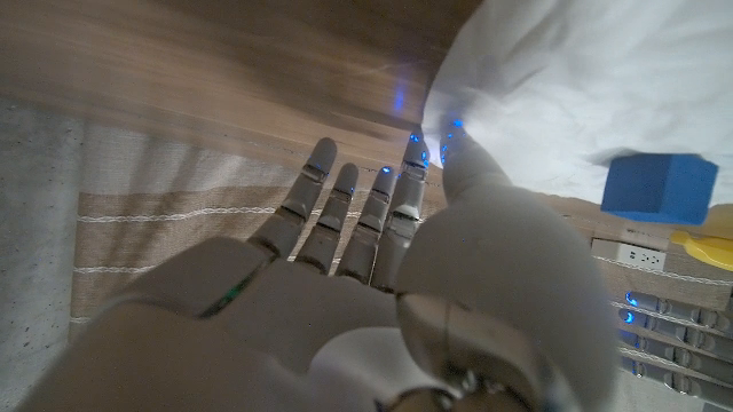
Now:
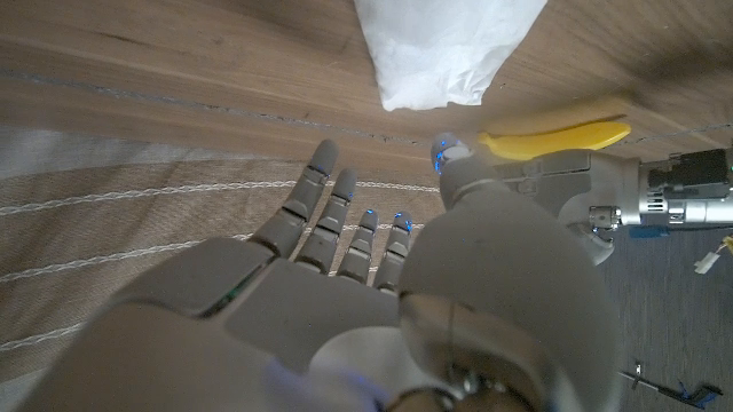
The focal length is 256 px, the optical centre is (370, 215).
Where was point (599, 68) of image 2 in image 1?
out of view
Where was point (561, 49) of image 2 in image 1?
out of view
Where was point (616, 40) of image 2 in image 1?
out of view
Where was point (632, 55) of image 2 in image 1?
out of view
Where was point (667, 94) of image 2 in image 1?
out of view
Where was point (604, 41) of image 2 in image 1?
out of view
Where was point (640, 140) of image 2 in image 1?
out of view
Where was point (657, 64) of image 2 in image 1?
out of view
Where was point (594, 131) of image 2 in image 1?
out of view
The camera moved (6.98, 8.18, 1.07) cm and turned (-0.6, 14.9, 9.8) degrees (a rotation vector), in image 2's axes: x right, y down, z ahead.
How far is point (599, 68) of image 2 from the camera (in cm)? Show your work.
In image 1: out of view, so can't triangulate
Depth ~ 22.0 cm
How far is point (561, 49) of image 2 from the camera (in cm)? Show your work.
In image 1: out of view, so can't triangulate
Depth ~ 19.7 cm
